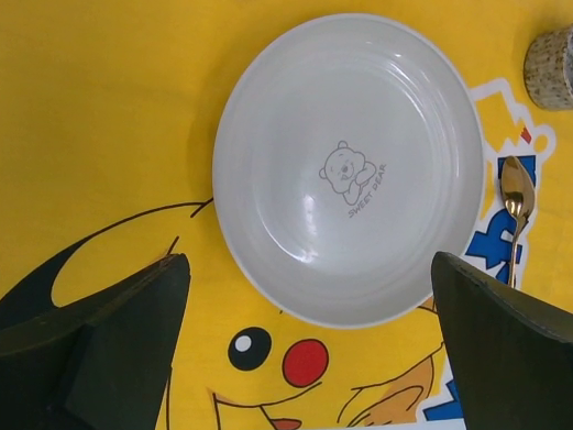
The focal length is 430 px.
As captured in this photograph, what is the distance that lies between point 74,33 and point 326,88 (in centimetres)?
14.5

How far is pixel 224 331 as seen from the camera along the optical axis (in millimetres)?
275

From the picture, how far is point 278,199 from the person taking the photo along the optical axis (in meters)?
0.273

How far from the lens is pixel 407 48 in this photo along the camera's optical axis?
276 millimetres

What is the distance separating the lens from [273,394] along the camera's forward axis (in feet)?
0.959

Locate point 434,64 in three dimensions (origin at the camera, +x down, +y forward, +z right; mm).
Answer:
(-102, 283, 100)

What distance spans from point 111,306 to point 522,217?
350 mm

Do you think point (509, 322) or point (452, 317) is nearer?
point (509, 322)

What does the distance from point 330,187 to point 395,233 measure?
0.063 m

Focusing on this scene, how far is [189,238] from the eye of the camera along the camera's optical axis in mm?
260

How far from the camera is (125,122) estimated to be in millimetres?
241

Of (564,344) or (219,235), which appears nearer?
(564,344)

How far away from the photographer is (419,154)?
1.007 ft

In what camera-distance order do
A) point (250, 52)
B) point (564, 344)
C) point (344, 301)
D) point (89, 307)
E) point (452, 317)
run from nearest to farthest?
1. point (564, 344)
2. point (89, 307)
3. point (452, 317)
4. point (250, 52)
5. point (344, 301)

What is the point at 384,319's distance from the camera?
285mm

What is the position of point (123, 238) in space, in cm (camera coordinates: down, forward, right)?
(1.3, 24.7, -9.2)

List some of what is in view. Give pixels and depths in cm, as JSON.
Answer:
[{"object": "plate", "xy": [344, 165], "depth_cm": 28.8}]

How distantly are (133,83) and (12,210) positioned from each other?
0.301ft
